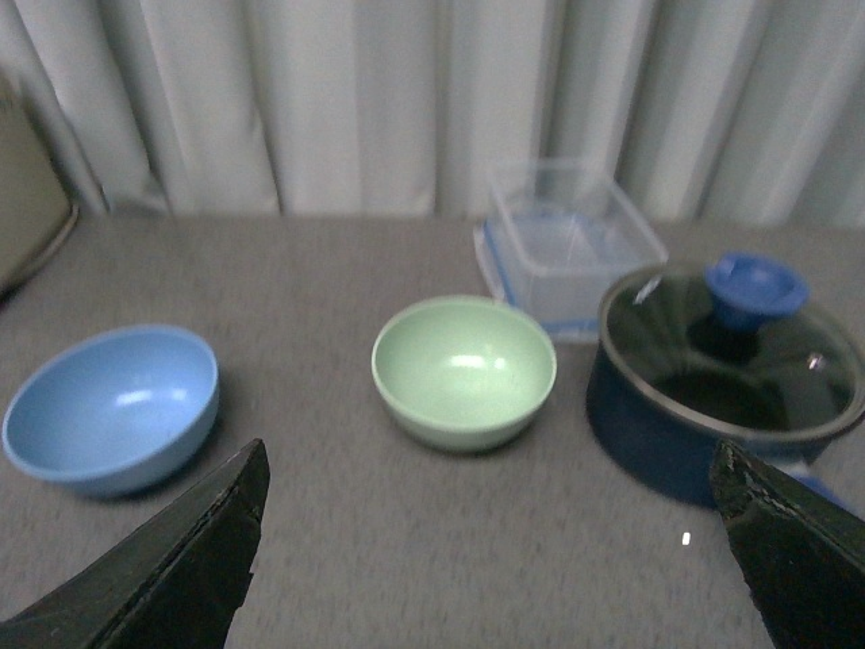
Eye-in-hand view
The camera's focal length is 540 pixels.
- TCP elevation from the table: 0.240 m.
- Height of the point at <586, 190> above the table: 0.044 m.
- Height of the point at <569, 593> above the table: 0.000 m.
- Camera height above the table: 0.323 m.
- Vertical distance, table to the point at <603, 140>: 0.091 m.
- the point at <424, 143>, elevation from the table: 0.087 m.
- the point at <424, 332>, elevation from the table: 0.037 m.
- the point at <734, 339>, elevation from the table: 0.095 m.
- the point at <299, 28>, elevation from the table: 0.204 m.
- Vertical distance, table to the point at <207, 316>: 0.000 m.
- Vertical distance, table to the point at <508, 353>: 0.031 m.
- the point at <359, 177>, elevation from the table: 0.048 m.
